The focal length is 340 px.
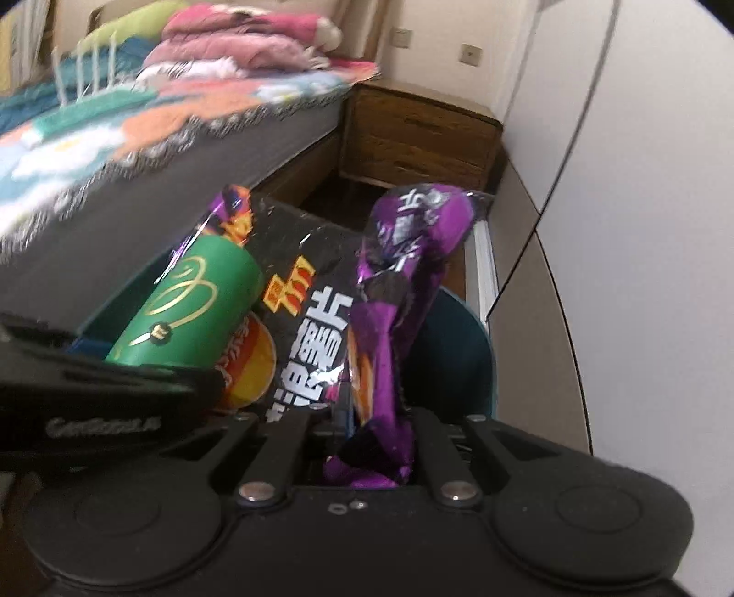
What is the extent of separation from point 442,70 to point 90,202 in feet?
4.279

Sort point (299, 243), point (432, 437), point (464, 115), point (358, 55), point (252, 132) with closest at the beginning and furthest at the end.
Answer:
1. point (432, 437)
2. point (299, 243)
3. point (252, 132)
4. point (464, 115)
5. point (358, 55)

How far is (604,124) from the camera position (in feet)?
1.115

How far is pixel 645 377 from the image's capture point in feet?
0.701

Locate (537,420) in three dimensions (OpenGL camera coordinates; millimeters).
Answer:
(226, -139, -384)

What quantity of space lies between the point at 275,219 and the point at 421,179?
929 millimetres

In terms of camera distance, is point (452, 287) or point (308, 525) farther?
point (452, 287)

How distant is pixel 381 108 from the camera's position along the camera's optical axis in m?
0.910

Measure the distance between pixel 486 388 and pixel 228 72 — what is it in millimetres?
773

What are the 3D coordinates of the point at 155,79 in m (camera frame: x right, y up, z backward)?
(-0.424, 0.477, -0.474)

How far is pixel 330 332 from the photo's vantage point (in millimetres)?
202

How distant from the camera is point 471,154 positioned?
0.937 metres

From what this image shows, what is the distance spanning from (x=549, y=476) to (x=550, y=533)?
1.8 centimetres

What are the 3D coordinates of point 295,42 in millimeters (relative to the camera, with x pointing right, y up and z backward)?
(-199, 796, -755)

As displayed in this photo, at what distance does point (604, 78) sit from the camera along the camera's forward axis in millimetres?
328

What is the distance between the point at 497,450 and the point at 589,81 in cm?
62.7

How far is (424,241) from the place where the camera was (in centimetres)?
9.7

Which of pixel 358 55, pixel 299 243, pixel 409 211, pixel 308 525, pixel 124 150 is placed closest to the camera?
pixel 308 525

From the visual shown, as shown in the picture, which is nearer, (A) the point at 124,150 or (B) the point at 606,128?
(A) the point at 124,150

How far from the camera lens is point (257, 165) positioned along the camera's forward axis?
58.4 centimetres

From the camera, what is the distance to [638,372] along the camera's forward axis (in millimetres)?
226

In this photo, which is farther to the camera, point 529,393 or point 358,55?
point 358,55

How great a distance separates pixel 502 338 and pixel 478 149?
2.092 ft
